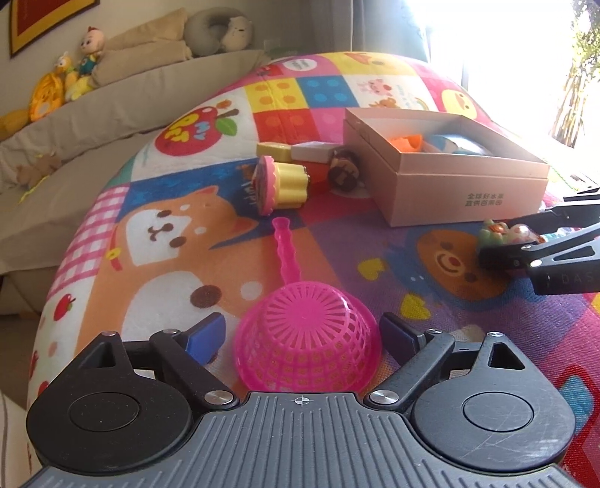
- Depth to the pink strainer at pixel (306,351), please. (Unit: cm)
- 11.5 cm
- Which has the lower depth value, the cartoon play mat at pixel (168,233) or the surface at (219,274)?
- the surface at (219,274)
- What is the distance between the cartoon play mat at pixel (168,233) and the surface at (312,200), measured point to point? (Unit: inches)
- 5.8 in
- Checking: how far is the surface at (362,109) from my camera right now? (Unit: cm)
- 35.1 cm
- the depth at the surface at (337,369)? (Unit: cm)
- 11.4 cm
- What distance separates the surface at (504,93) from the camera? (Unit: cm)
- 169.8 cm
